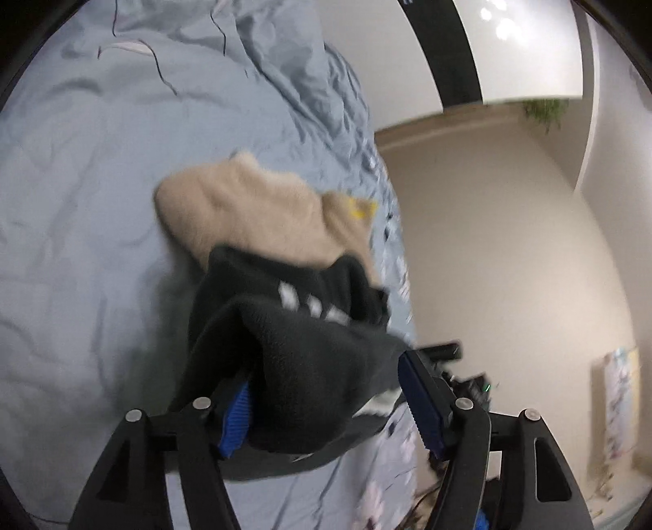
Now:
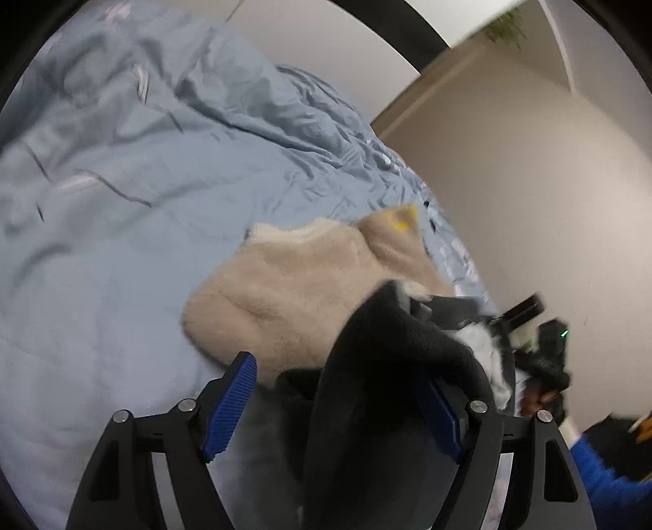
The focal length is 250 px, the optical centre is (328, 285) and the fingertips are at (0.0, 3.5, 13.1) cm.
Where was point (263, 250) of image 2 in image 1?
[240, 171]
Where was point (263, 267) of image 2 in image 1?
[235, 182]
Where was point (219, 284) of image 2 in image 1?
[199, 173]
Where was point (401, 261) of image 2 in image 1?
[344, 238]
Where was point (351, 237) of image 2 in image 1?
[311, 199]
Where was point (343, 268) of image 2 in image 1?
[295, 216]
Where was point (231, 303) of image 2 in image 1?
[202, 190]
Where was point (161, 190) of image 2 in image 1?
[190, 88]
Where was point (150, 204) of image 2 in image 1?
[176, 94]
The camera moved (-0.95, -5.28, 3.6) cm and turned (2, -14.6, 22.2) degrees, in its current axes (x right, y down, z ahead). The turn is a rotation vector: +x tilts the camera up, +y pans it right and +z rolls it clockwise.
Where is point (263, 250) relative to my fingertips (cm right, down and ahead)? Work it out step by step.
Same point in image 1: (240, 171)
Lens distortion: too large to triangulate
Estimated depth: about 24.2 cm
Right of the camera: about -6.5 cm
Down from the camera: about -3.4 cm
Offset = (right, down, depth) - fingertips = (-6.5, -3.4, 24.2) - (0.0, 3.5, 13.1) = (-6.5, -6.9, 11.1) cm
If I closed now, would that point be between the fingertips? no
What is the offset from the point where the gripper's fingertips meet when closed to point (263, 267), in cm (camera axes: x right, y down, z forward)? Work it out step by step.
Same point in image 1: (235, 182)
Lens distortion: too large to triangulate
Estimated depth: about 22.4 cm
Right of the camera: about -6.0 cm
Down from the camera: about -1.6 cm
Offset = (right, down, depth) - fingertips = (-6.0, -1.6, 22.4) - (0.0, 3.5, 13.1) = (-6.0, -5.1, 9.3) cm
If I closed now, would that point be between the fingertips? no
